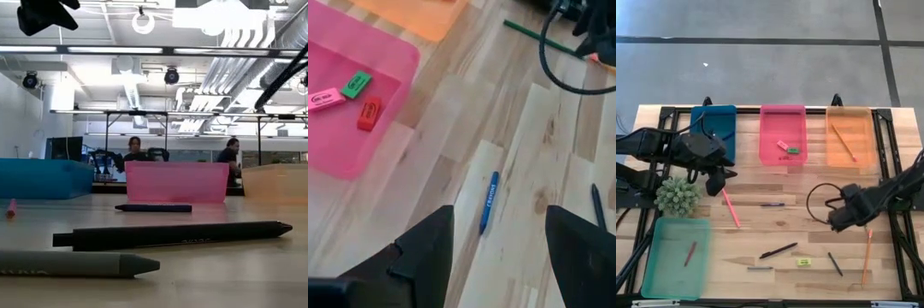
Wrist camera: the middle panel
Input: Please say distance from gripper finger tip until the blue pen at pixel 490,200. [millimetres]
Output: approx. 280 millimeters
